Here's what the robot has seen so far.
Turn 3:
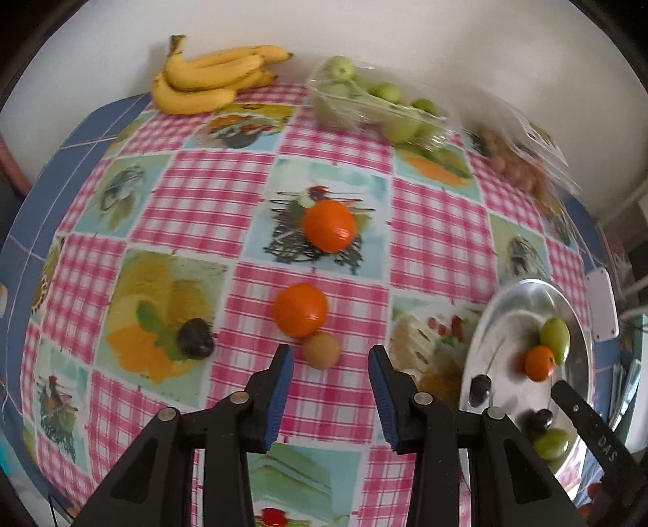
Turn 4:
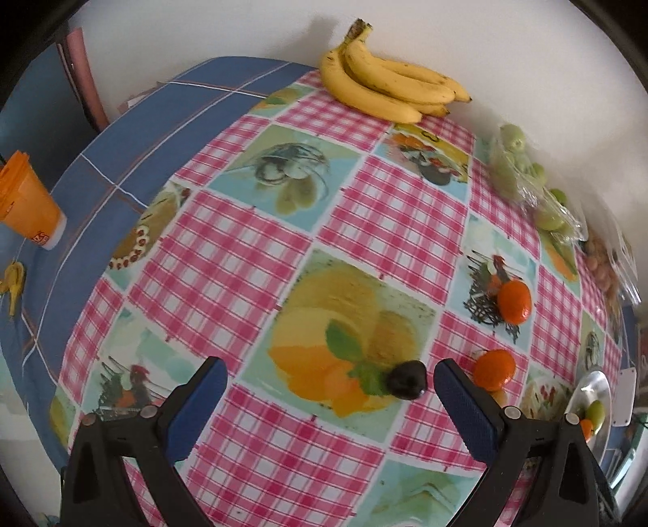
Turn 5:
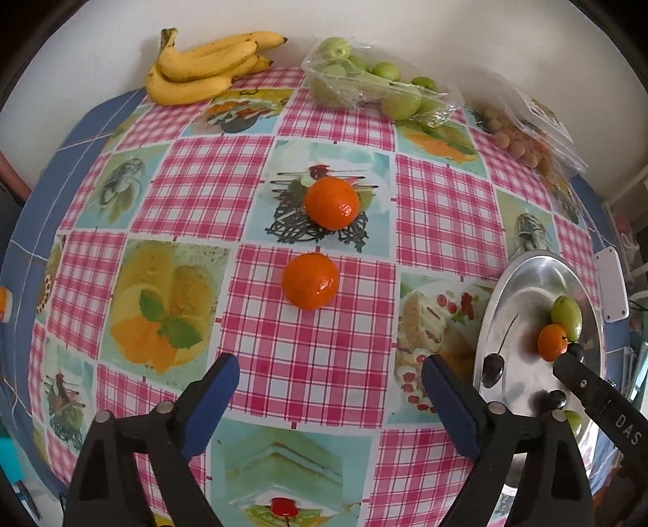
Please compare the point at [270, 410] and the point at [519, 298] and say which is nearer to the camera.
point at [270, 410]
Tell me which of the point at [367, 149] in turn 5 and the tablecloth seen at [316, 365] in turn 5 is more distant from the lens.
point at [367, 149] in turn 5
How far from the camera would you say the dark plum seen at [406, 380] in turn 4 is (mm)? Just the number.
153
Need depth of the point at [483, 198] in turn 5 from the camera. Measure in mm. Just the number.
218
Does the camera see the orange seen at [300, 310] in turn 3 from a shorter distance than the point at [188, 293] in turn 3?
yes
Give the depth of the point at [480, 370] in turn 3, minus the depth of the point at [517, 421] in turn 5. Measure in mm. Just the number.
124
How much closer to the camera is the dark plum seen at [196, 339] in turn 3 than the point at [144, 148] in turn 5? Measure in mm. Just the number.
62
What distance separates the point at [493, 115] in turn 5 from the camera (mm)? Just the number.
258
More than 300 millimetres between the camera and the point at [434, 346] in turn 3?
no
